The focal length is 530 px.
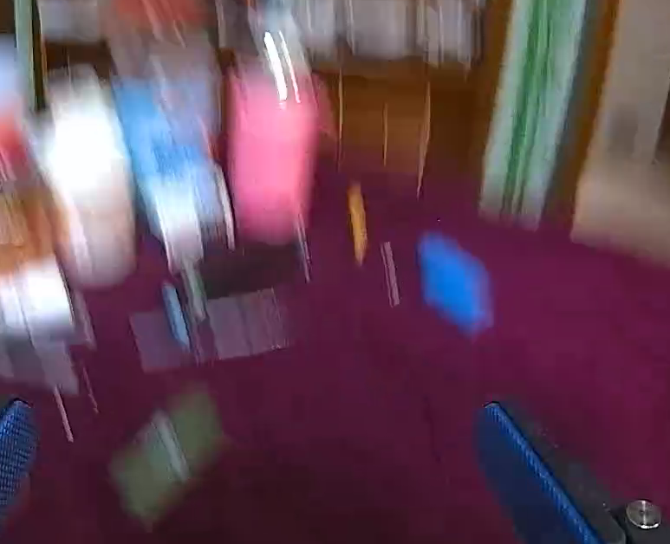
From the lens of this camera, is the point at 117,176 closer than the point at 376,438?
No

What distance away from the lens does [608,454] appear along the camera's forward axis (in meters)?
0.319

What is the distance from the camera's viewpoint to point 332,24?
3.546 feet

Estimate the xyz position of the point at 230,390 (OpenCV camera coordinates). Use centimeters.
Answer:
(-6.6, 7.7, 33.3)

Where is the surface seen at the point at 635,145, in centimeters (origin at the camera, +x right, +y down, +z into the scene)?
(260.4, -101.1, 393.4)

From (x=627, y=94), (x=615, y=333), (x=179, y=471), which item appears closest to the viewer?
(x=179, y=471)

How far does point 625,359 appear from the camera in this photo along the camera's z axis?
0.406 m

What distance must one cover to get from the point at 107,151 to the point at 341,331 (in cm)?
23.4

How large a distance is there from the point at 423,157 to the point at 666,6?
395.8 centimetres

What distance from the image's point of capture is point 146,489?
0.250 metres

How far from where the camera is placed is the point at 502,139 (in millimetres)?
1284

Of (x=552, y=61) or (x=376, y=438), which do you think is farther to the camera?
(x=552, y=61)

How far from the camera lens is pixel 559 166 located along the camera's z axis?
125.9cm

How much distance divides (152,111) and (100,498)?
0.333 metres

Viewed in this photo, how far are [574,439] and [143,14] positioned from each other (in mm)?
476

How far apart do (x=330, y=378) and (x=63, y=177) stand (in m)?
0.255

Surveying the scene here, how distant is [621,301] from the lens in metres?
0.483

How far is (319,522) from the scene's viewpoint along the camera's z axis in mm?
261

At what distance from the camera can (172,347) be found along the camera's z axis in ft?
1.168

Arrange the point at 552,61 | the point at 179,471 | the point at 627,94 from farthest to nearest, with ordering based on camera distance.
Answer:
the point at 627,94
the point at 552,61
the point at 179,471

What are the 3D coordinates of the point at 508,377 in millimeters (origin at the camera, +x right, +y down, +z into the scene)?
(130, 78, 377)

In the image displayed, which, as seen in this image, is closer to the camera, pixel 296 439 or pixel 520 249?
pixel 296 439

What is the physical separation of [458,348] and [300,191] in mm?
229
